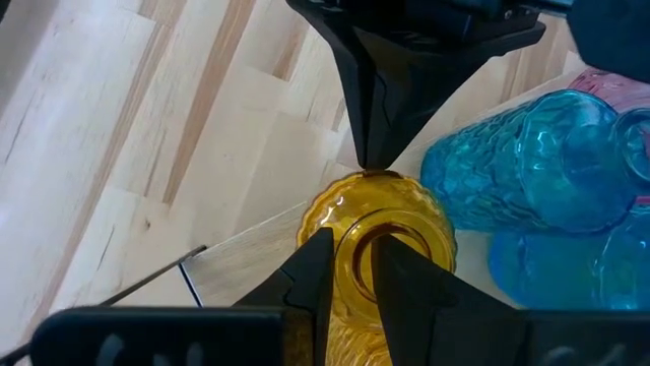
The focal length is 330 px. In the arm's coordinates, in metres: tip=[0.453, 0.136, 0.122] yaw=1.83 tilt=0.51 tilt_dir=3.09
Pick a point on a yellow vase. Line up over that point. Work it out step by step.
Yellow vase: at (376, 203)
Where the gripper would land: (357, 243)
Gap right in the image ≈ 0.007 m
Gap up in the image ≈ 0.014 m
Image right, in the arm's axes = (cos(yaw), sin(yaw)) = (cos(1.83), sin(1.83)) = (-0.256, 0.967)
Image up, in the arm's axes = (-sin(yaw), cos(yaw)) = (-0.967, -0.256)
Move = gap right · image right + gap up · image up = 0.007 · (-0.256, 0.967) + 0.014 · (-0.967, -0.256) = (-0.015, 0.003) m
Target = tip + move = (0.453, 0.136) + (-0.015, 0.003) = (0.438, 0.139) m
Length of the move = √((-0.015)² + 0.003²) = 0.015 m
Lined up to begin with (within 0.02 m)? 0.015 < 0.02, so yes
